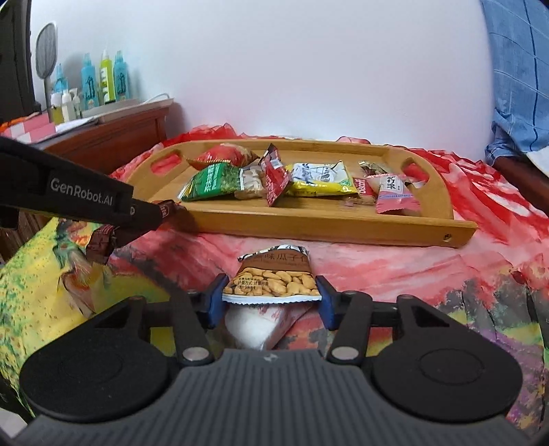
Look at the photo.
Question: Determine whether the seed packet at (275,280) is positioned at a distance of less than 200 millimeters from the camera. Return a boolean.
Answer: true

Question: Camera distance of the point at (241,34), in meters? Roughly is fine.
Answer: approximately 0.57 meters

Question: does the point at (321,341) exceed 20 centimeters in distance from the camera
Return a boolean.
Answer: false

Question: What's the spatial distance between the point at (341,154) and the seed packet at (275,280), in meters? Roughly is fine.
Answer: approximately 0.32 meters

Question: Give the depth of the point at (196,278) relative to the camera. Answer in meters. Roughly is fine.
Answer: approximately 0.18 meters

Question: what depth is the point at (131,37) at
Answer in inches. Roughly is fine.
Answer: approximately 24 inches

